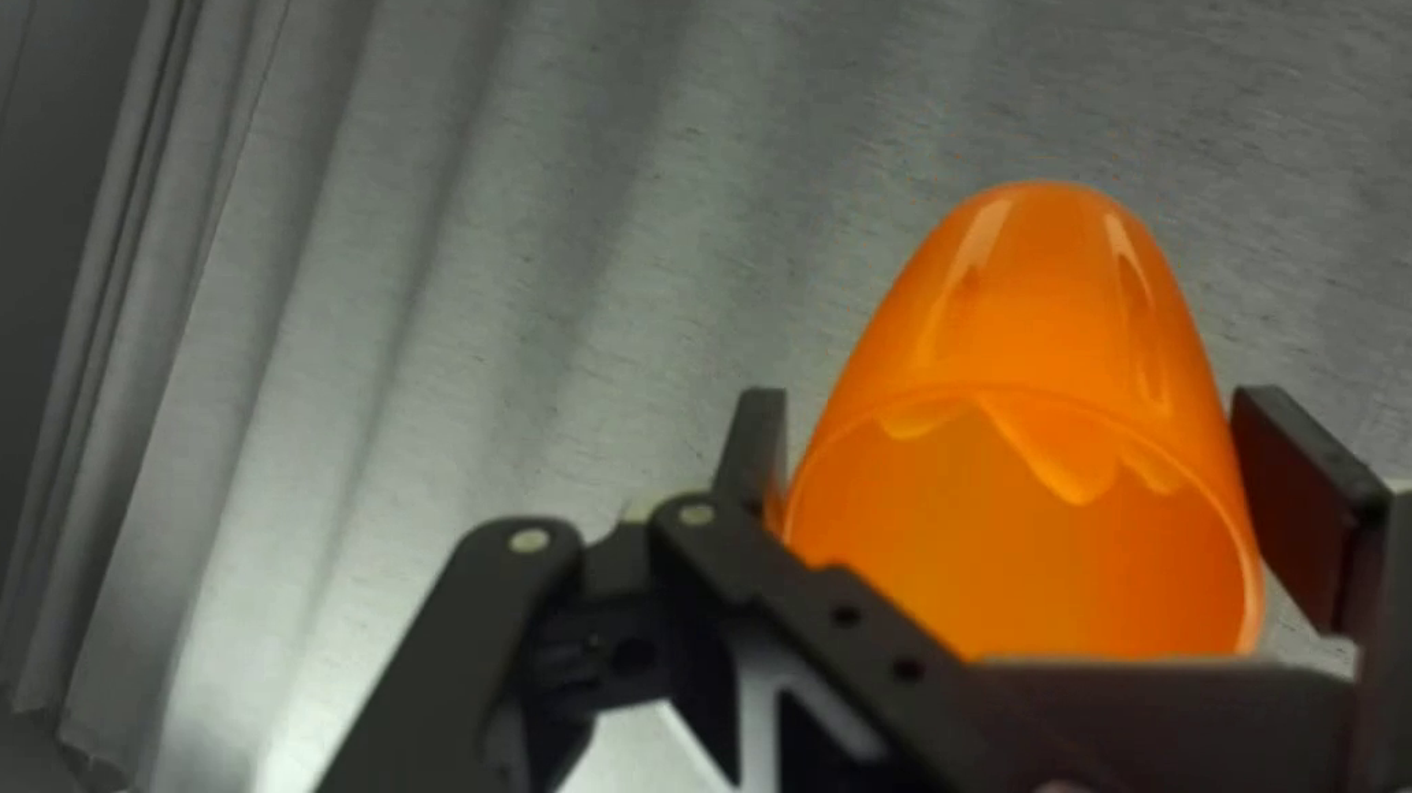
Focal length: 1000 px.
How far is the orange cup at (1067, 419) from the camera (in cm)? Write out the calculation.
Physical span: about 6.0 cm
Endpoints: (819, 421), (1224, 418)
Span in the image = sqrt((1224 - 819)^2 + (421 - 418)^2) = 405 px
Distance = focal length * physical span / span in the image = 1000 * 6.0 / 405 = 14.8 cm
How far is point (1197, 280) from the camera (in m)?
0.95
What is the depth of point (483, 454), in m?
1.43
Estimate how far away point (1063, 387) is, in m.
0.14
